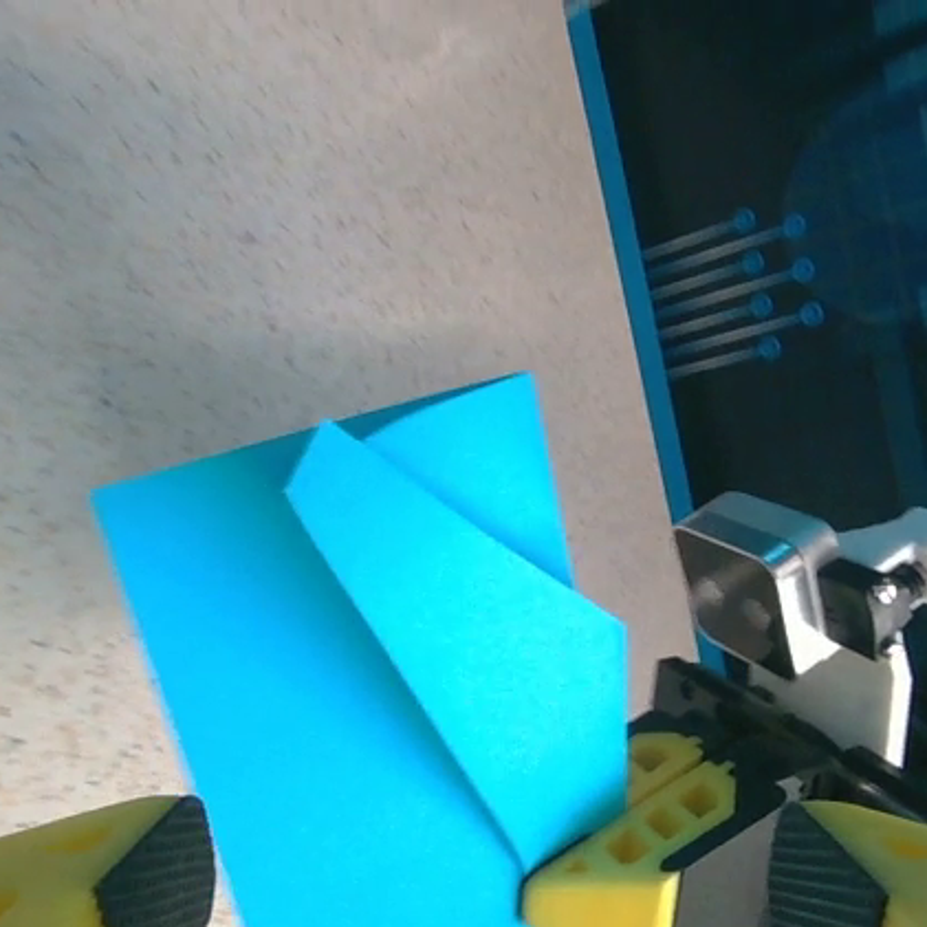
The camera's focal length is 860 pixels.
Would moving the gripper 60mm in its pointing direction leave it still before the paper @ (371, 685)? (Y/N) Y
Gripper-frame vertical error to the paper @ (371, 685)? down by 40mm
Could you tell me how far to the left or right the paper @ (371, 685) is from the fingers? left by 25mm
